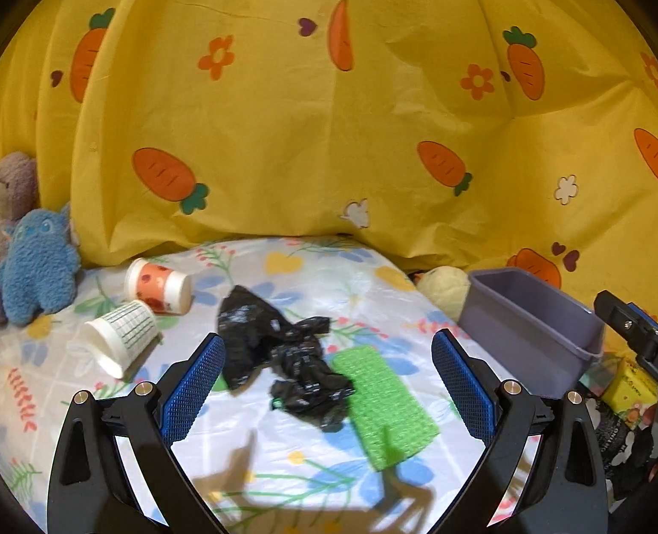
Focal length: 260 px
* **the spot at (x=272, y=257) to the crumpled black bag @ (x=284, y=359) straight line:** 9.0 inches
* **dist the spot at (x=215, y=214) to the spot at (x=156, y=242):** 4.9 inches
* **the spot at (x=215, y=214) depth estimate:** 17.2 inches
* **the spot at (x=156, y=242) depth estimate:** 15.4 inches
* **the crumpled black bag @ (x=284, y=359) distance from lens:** 9.0 inches
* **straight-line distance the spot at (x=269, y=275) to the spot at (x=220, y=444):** 10.5 inches
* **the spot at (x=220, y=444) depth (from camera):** 6.5 inches
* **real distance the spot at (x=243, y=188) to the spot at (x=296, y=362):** 12.0 inches
